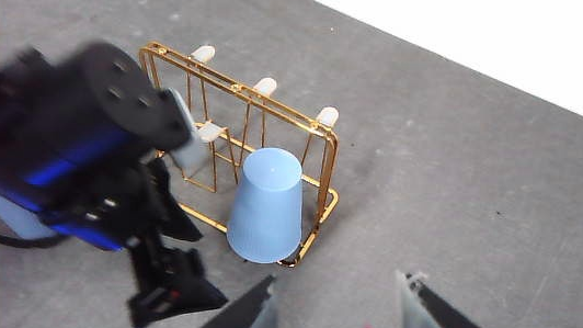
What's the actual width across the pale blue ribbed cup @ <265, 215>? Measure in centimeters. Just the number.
6.5
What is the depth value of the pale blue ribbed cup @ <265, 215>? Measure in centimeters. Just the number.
47.0
